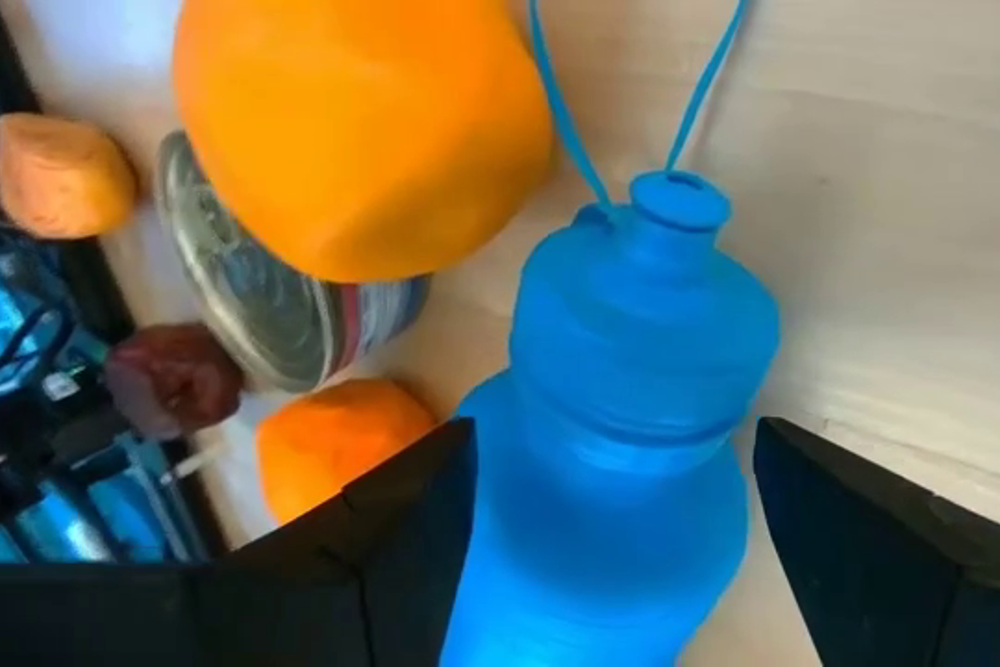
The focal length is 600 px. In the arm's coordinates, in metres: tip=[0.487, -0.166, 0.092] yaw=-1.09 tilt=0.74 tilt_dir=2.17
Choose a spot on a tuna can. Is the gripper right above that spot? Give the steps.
Tuna can: pixel (295, 323)
Spot straight below the gripper: (609, 442)
Gap right in the image ≈ -0.110 m
Gap up in the image ≈ -0.006 m (as if seen from straight overhead; perspective puts the point's pixel above the landing spot)
Image right, in the arm's axes = (cos(yaw), sin(yaw)) = (cos(-1.09), sin(-1.09)) = (0.462, -0.887)
Image up, in the arm's axes = (-sin(yaw), cos(yaw)) = (0.887, 0.462)
Move = gap right * image right + gap up * image up = -0.110 * (0.462, -0.887) + (-0.006) * (0.887, 0.462) = (-0.056, 0.095) m
Target = tip + move = (0.487, -0.166) + (-0.056, 0.095) = (0.431, -0.071) m
Distance to move = sqrt((-0.056)^2 + 0.095^2) = 0.110 m
Lined up (within 0.02 m)? 0.110 >= 0.02, so no
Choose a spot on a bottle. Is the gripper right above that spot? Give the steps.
Bottle: pixel (608, 540)
Spot straight below the gripper: (609, 442)
Gap right in the image ≈ 0.007 m
Gap up in the image ≈ -0.013 m
Image right, in the arm's axes = (cos(yaw), sin(yaw)) = (cos(-1.09), sin(-1.09)) = (0.462, -0.887)
Image up, in the arm's axes = (-sin(yaw), cos(yaw)) = (0.887, 0.462)
Move = gap right * image right + gap up * image up = 0.007 * (0.462, -0.887) + (-0.013) * (0.887, 0.462) = (-0.008, -0.012) m
Target = tip + move = (0.487, -0.166) + (-0.008, -0.012) = (0.479, -0.178) m
Distance to move = sqrt((-0.008)^2 + (-0.012)^2) = 0.014 m
Lined up (within 0.02 m)? 0.014 < 0.02, so yes
